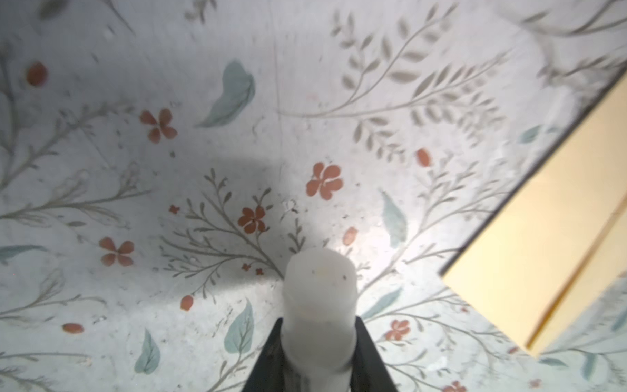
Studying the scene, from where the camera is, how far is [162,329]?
0.11 metres

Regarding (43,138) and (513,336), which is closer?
(43,138)

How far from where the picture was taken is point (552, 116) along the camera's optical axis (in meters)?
0.11

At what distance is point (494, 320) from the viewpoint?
0.14 m

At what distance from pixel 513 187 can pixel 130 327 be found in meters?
0.20

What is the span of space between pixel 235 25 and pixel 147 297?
114 millimetres

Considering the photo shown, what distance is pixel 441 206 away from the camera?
11.7 cm

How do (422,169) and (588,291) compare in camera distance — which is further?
(588,291)

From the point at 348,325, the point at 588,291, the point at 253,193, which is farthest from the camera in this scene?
the point at 588,291

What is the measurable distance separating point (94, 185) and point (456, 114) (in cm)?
15.5

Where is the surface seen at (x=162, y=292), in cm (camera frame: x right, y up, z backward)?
(-6.9, -4.2, -10.8)

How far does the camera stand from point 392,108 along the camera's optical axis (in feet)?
0.33

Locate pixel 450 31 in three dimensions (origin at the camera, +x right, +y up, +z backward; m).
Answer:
(0.057, 0.064, -0.096)

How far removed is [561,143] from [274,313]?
168mm

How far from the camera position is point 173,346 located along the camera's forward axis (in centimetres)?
11.6

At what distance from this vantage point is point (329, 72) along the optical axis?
9.3cm

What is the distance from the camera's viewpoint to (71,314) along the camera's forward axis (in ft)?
0.34
